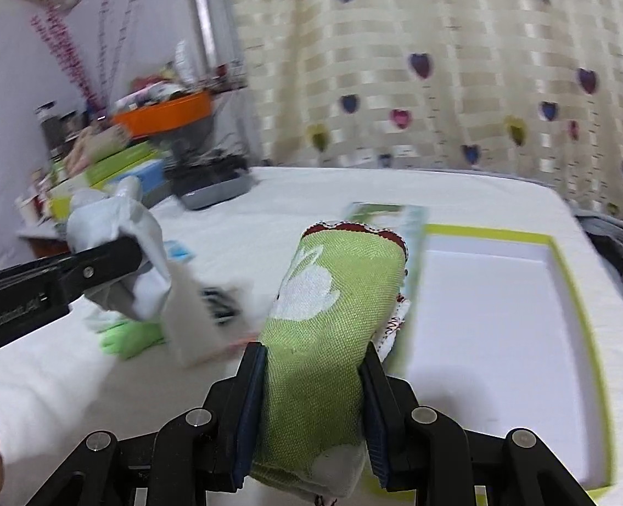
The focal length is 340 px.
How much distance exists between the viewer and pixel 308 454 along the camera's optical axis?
8.6 cm

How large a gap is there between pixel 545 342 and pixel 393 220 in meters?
0.181

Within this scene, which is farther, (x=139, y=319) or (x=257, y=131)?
(x=257, y=131)

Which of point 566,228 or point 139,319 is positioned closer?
point 139,319

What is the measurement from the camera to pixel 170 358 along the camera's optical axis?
287 mm

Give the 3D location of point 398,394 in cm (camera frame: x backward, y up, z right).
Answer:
(-8.6, -3.9, 2.4)

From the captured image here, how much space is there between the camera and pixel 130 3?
0.757 meters

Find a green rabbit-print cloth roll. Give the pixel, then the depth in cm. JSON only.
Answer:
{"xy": [331, 316], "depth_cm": 11.1}

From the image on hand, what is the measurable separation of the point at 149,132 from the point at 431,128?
72.7 cm

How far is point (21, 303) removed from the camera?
0.260 feet

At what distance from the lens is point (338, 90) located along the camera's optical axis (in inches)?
27.63

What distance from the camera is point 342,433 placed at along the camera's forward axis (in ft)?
0.290

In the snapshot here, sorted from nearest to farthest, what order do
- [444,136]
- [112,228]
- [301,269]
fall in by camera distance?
[301,269] < [112,228] < [444,136]

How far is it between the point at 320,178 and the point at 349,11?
405 millimetres

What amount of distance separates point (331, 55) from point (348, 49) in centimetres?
4.2

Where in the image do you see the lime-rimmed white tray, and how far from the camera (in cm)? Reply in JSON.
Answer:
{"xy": [490, 338], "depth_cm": 25.0}

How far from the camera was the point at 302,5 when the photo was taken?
2.027 ft

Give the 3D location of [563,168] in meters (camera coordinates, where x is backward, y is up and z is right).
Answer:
(-0.630, 0.210, 0.608)

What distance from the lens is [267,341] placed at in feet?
0.381

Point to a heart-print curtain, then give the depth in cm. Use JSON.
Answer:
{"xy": [473, 36], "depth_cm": 55.0}
